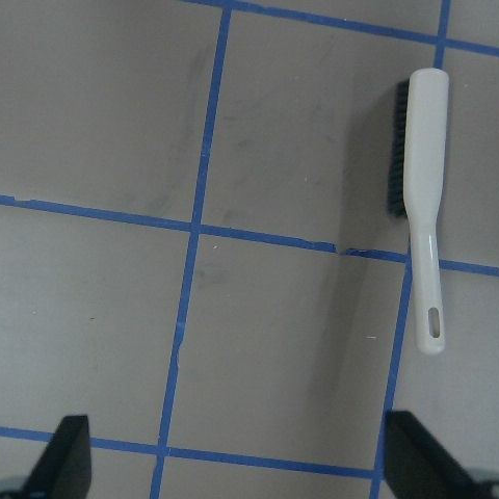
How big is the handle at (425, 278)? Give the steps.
Real span ≈ 12.4 cm
Edges: (421, 225), (431, 354)
Span in the image = √((431 − 421)² + (354 − 225)²) = 129 px
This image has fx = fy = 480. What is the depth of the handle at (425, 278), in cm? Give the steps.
Depth = focal length × real span ÷ span in the image = 480 × 12.4 ÷ 129 = 46.1 cm
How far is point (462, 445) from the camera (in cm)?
53.3
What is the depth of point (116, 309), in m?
0.509
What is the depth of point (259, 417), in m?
0.519
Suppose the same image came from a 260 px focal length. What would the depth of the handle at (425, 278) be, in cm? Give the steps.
Depth = focal length × real span ÷ span in the image = 260 × 12.4 ÷ 129 = 25.0 cm
